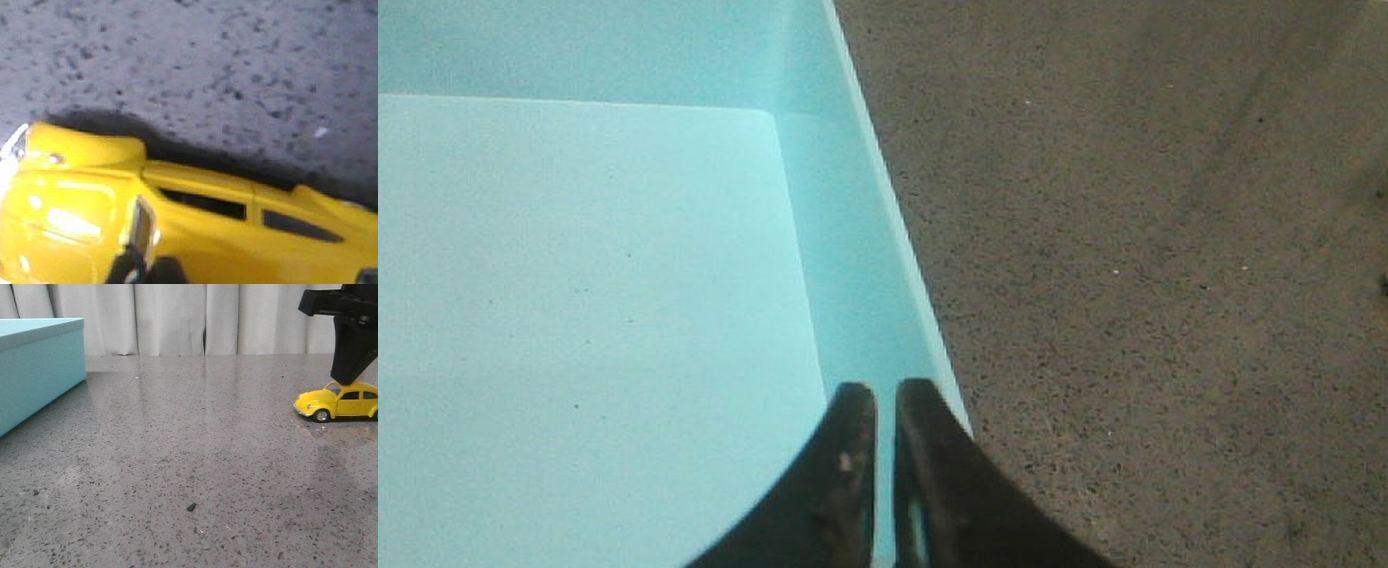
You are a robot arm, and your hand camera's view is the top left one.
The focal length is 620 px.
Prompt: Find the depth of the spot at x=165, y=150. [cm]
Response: 16.9

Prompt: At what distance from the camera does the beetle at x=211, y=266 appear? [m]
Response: 0.128

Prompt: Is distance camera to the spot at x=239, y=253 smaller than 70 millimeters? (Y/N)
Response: N.

